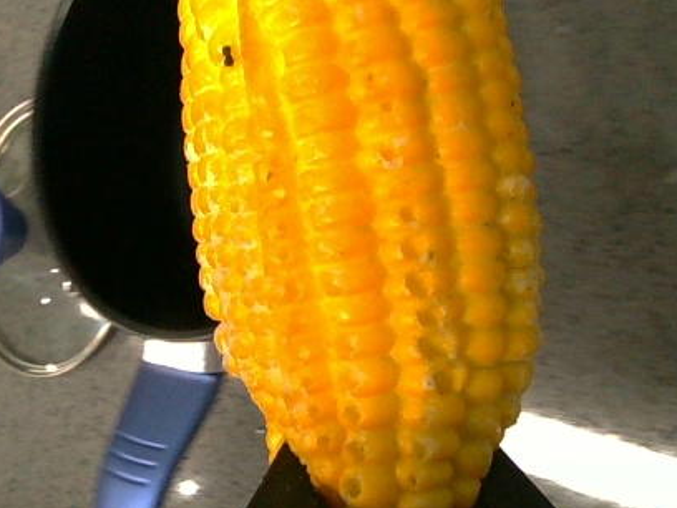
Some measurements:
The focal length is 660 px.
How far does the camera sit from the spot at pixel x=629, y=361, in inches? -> ~9 in.
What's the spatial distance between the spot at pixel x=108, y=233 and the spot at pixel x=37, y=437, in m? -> ~0.19 m.
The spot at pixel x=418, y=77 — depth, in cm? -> ~8 cm.
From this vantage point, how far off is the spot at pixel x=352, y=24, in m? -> ~0.08 m.
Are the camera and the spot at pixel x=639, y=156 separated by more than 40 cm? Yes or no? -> No.
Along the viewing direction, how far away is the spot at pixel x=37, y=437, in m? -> ~0.39 m.
